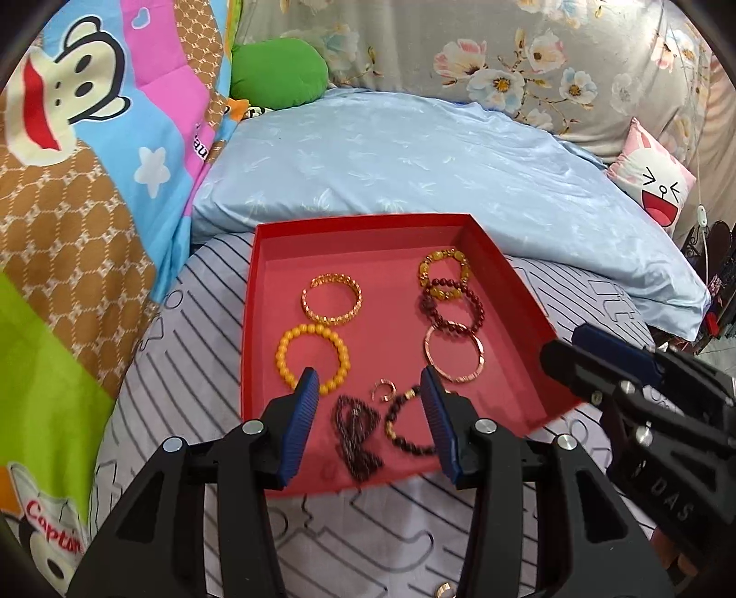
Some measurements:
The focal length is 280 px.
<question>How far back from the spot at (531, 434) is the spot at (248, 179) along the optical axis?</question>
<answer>Roughly 0.160 metres farther from the camera.</answer>
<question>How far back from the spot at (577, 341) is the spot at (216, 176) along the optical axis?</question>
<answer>Roughly 0.226 metres farther from the camera.</answer>
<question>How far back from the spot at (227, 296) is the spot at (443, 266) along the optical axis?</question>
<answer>Roughly 0.048 metres farther from the camera.</answer>
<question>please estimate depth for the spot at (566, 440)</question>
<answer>Roughly 0.062 metres.</answer>
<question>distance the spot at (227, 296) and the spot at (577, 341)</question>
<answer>Somewhere around 0.293 metres.</answer>
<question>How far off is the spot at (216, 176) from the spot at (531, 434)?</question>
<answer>roughly 0.493 metres</answer>
